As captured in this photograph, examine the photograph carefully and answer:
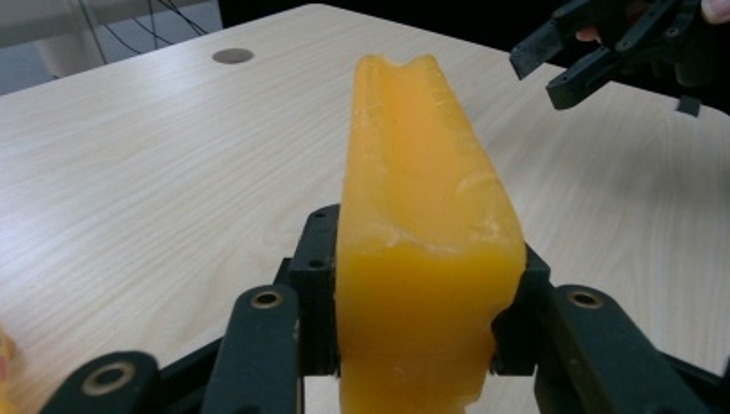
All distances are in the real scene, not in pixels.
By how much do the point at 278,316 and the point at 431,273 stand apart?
0.03 meters

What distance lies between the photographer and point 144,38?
165.2cm

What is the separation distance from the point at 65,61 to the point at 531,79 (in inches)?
70.38

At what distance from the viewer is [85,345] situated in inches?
7.76

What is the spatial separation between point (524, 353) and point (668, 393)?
3.0cm

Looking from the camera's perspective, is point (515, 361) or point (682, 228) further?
point (682, 228)

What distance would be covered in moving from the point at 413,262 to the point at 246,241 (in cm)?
21.0

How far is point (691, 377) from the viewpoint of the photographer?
0.195ft

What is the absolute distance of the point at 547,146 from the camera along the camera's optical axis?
1.192 feet

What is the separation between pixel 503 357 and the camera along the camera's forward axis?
7.7 cm

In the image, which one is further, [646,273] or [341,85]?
[341,85]

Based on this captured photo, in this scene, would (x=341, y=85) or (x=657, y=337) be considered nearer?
(x=657, y=337)

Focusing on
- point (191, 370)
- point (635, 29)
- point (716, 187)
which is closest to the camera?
point (191, 370)

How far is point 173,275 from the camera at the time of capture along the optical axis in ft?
0.76

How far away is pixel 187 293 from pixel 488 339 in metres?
0.20

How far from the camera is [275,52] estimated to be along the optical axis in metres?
0.51

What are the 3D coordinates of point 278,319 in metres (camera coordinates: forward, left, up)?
(0.066, 0.014, -0.019)

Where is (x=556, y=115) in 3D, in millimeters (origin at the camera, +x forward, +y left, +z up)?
(414, -206, 98)

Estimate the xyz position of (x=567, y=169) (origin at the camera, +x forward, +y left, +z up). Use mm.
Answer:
(336, -177, 33)

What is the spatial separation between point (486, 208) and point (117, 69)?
51.0cm

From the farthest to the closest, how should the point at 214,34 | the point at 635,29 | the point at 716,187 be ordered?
1. the point at 214,34
2. the point at 716,187
3. the point at 635,29

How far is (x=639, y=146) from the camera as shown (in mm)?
372

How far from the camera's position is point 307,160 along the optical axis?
12.86 inches
